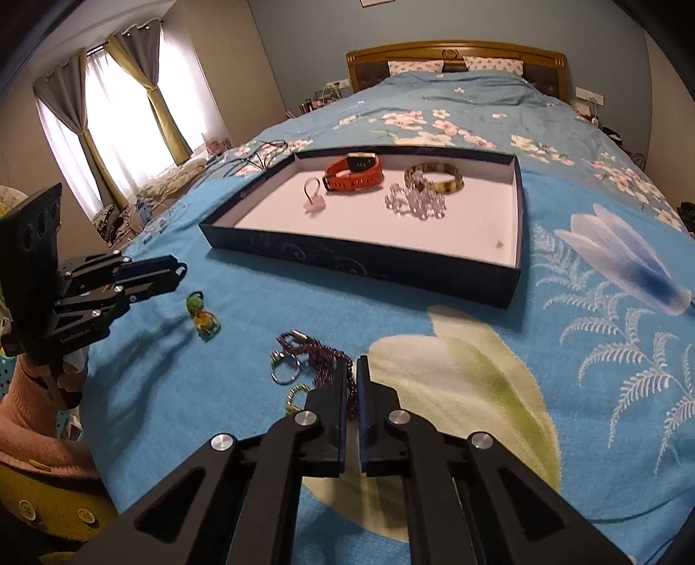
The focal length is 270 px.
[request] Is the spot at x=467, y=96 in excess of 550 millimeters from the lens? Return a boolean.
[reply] true
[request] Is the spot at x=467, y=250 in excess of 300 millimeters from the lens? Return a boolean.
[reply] false
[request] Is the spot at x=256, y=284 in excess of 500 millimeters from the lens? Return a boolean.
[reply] false
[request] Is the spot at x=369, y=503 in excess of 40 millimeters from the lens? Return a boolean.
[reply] true
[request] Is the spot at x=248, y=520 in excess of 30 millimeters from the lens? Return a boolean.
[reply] true
